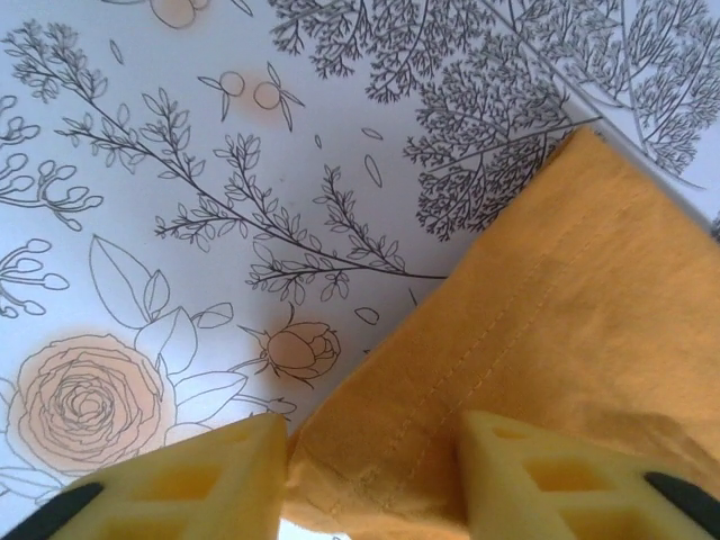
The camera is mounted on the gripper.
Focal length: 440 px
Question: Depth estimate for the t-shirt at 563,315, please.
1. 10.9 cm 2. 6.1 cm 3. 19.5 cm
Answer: 1

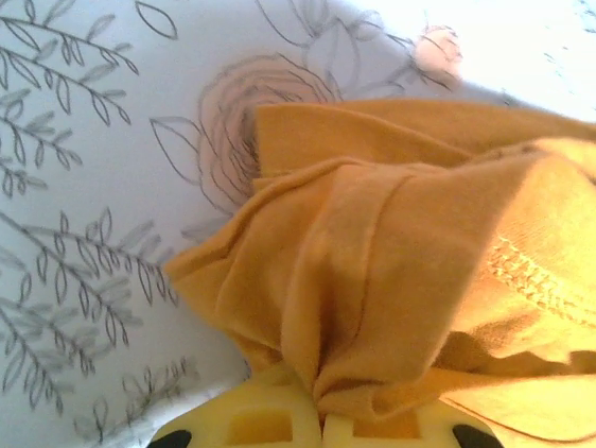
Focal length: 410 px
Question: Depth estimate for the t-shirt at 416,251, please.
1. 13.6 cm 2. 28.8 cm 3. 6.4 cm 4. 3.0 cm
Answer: 3

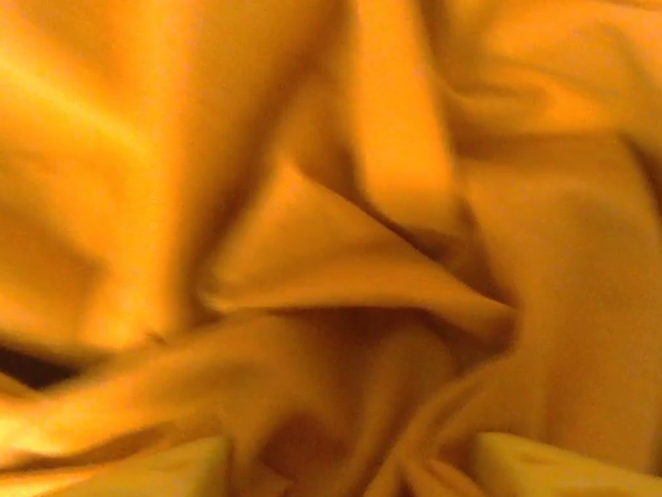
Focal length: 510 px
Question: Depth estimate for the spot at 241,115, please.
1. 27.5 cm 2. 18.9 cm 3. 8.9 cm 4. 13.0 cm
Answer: 3

